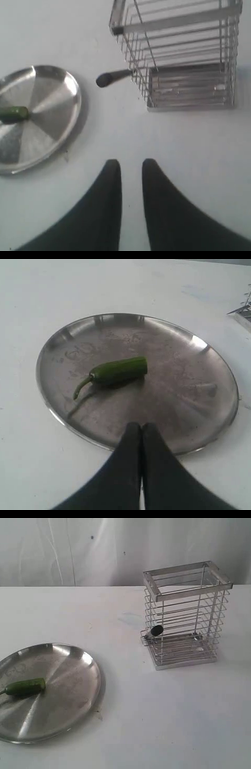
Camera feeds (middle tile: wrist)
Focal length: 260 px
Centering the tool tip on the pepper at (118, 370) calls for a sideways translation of 26 millimetres to the left.
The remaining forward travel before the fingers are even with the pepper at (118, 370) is 193 millimetres.
